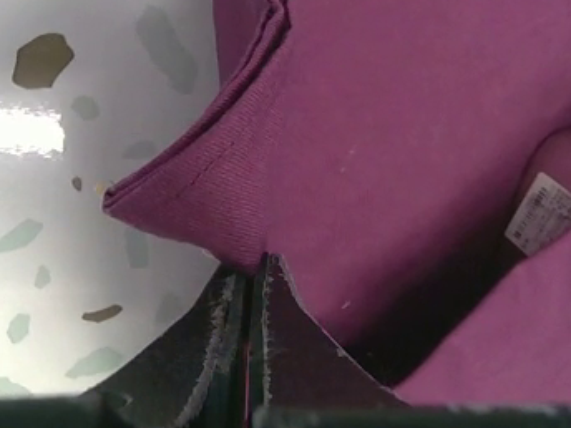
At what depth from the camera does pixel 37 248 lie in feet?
0.696

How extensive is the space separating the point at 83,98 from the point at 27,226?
0.045 m

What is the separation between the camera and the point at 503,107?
29.3 centimetres

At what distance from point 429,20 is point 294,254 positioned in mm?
108

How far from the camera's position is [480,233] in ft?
1.080

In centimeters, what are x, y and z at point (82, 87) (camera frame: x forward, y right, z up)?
(19.5, -6.2, 3.9)

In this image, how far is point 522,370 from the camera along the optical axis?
318mm

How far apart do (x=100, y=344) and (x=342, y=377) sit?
180 mm

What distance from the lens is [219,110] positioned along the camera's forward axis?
129mm

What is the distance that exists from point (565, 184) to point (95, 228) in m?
0.215

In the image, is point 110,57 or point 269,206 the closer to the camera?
point 110,57

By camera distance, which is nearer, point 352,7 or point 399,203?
point 352,7

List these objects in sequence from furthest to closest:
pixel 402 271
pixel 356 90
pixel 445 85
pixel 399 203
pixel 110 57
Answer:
pixel 402 271
pixel 399 203
pixel 445 85
pixel 356 90
pixel 110 57

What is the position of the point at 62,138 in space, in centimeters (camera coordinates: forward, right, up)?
(19.9, -6.9, 2.3)

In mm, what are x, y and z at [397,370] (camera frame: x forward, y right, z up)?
(332, 56, -78)

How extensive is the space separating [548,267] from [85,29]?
218 millimetres

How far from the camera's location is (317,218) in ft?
0.873

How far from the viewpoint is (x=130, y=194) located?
127mm

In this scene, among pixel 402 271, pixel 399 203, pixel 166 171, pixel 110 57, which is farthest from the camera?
pixel 402 271

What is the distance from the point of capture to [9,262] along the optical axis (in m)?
0.210

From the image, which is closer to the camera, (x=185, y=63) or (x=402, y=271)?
(x=185, y=63)

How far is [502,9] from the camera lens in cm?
26.4

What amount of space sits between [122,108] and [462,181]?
0.552 feet
